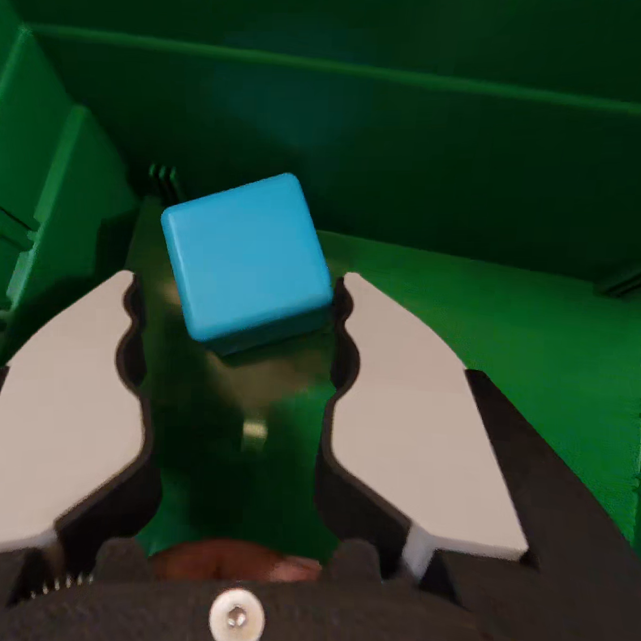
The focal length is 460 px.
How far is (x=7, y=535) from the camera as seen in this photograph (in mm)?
56

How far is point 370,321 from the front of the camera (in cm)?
10.7

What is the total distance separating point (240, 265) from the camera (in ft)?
0.404

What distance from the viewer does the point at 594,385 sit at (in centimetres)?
16.7

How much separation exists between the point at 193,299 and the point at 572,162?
9.9 centimetres

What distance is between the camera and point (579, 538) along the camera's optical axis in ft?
0.228

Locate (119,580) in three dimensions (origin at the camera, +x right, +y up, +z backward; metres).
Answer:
(-0.025, -0.032, -0.054)

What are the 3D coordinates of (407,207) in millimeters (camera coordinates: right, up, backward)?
(25, 36, -148)

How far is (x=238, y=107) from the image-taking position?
0.380ft

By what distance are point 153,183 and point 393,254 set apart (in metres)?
0.092

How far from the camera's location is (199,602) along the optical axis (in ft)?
0.165

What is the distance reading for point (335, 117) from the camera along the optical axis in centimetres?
11.5

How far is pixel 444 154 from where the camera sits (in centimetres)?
12.3

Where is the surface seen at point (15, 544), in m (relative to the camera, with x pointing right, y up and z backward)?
(-0.041, -0.030, -0.055)
